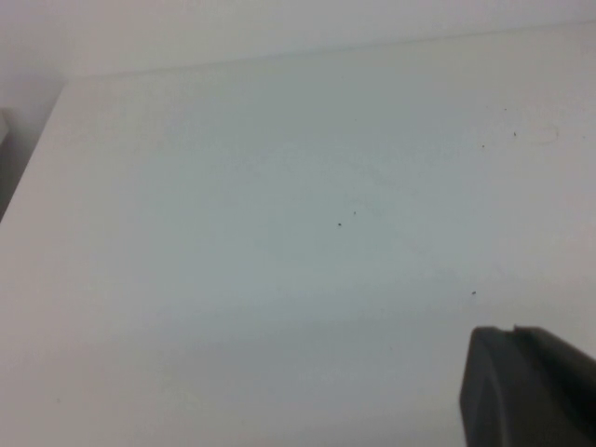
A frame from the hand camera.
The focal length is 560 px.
the spot at x=16, y=30 camera range: 55.5 cm.
range offset the spot at x=482, y=33 behind the spot at x=452, y=252: 24.3 cm.
the spot at x=225, y=35 depth estimate: 57.3 cm.
